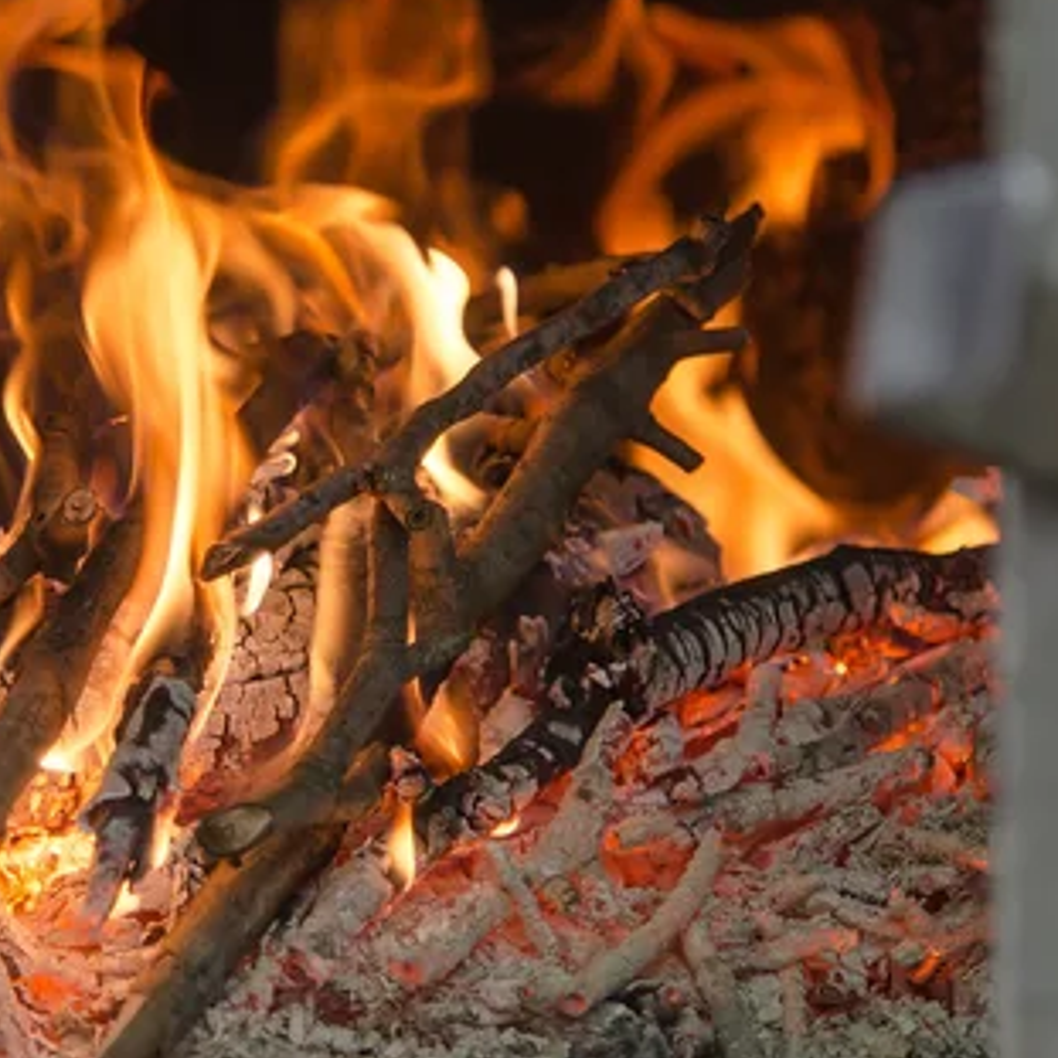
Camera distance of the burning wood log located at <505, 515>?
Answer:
I'd estimate 1.047 meters.
